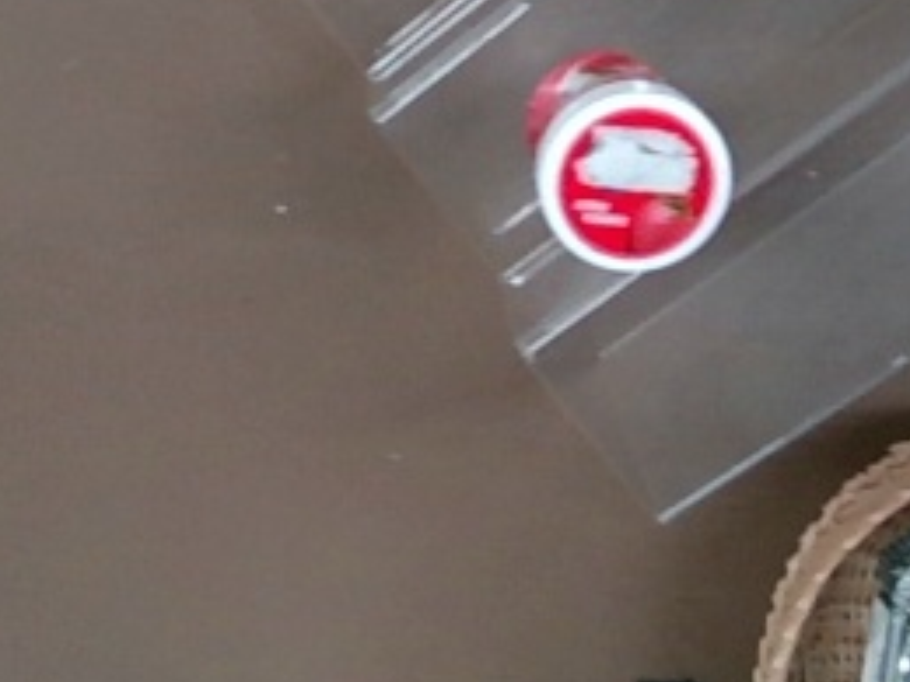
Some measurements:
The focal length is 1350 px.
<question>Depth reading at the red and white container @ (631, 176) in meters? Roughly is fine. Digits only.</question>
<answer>0.39</answer>
